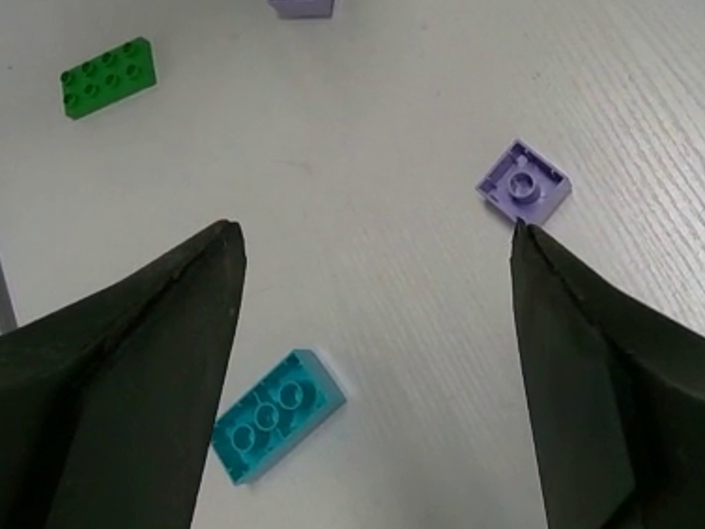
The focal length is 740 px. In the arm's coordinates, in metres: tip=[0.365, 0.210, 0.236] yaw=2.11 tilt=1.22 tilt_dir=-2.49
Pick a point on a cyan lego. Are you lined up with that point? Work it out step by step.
Cyan lego: pixel (285, 408)
Going straight down, the gripper lands at: (530, 330)
Error right in the picture ≈ -0.118 m
Error up in the picture ≈ -0.036 m
Picture right, in the arm's axes = (cos(yaw), sin(yaw)) = (cos(2.11), sin(2.11)) = (-0.513, 0.858)
Picture up, in the arm's axes = (-sin(yaw), cos(yaw)) = (-0.858, -0.513)
Move = error right × picture right + error up × picture up = -0.118 × (-0.513, 0.858) + (-0.036) × (-0.858, -0.513) = (0.091, -0.083) m
Target = tip + move = (0.365, 0.210) + (0.091, -0.083) = (0.456, 0.127) m
Length of the move = √(0.091² + (-0.083)²) = 0.123 m
Lined up (within 0.02 m)? 0.123 ≥ 0.02, so no
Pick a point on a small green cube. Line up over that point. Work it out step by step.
Small green cube: pixel (118, 73)
Going straight down, the gripper lands at: (530, 330)
Error right in the picture ≈ -0.248 m
Error up in the picture ≈ 0.161 m
Picture right, in the arm's axes = (cos(yaw), sin(yaw)) = (cos(2.11), sin(2.11)) = (-0.513, 0.858)
Picture up, in the arm's axes = (-sin(yaw), cos(yaw)) = (-0.858, -0.513)
Move = error right × picture right + error up × picture up = -0.248 × (-0.513, 0.858) + 0.161 × (-0.858, -0.513) = (-0.011, -0.295) m
Target = tip + move = (0.365, 0.210) + (-0.011, -0.295) = (0.354, -0.085) m
Length of the move = √((-0.011)² + (-0.295)²) = 0.295 m
Lined up to begin with (within 0.02 m)? 0.295 ≥ 0.02, so no
